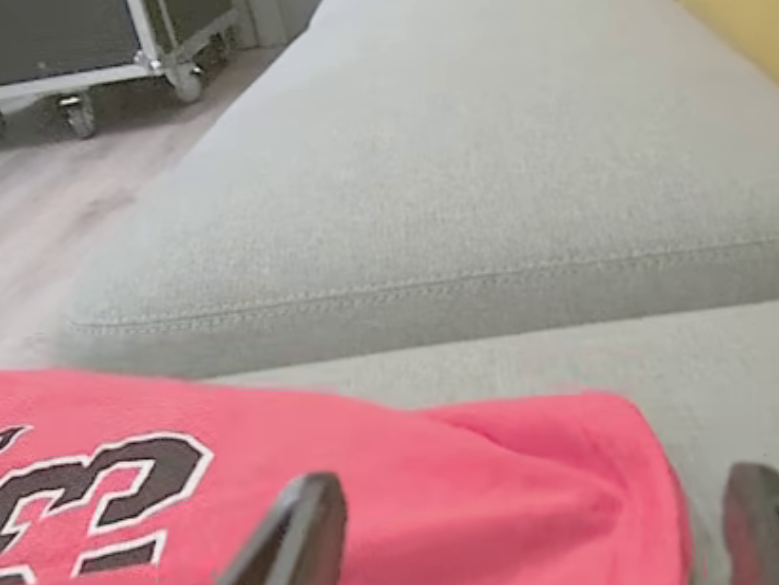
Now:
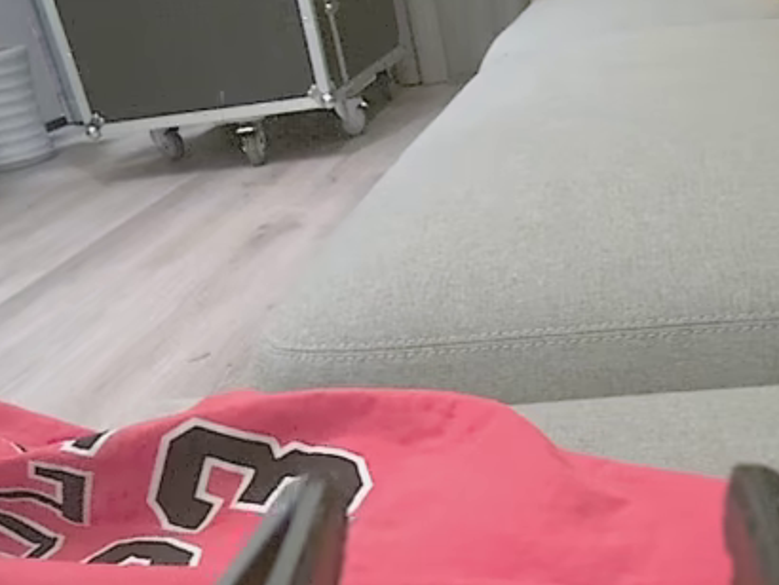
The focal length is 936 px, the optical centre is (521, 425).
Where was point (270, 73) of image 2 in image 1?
[92, 40]
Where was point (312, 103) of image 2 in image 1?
[140, 70]
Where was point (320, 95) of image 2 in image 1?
[147, 62]
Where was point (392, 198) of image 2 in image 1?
[201, 164]
